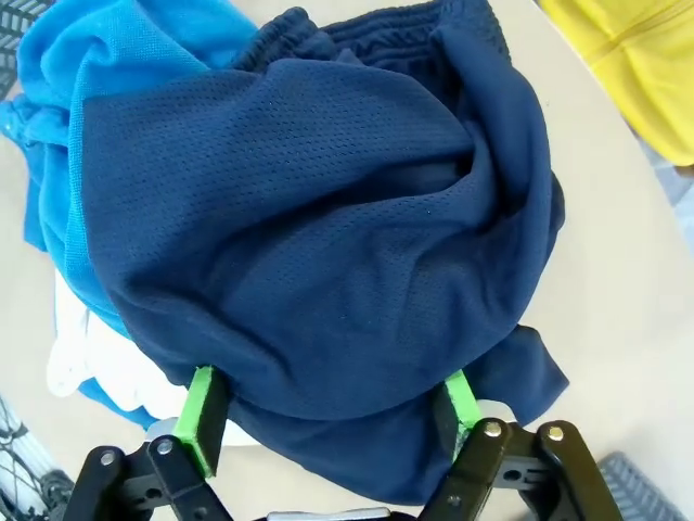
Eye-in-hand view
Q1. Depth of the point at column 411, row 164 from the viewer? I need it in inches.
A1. 4.2

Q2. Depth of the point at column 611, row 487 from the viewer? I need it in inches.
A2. 9.3

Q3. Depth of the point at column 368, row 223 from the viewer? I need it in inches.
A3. 4.0

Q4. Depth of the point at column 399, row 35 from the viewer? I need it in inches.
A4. 6.6

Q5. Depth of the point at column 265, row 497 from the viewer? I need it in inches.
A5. 11.4

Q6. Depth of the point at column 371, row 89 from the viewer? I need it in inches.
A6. 3.9

